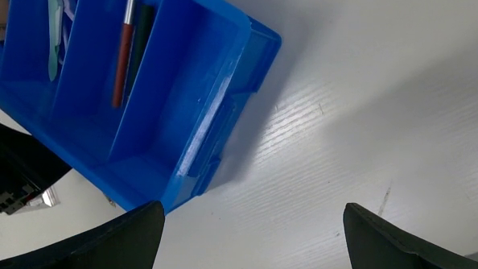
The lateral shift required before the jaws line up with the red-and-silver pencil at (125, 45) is 14.1 cm to the left.
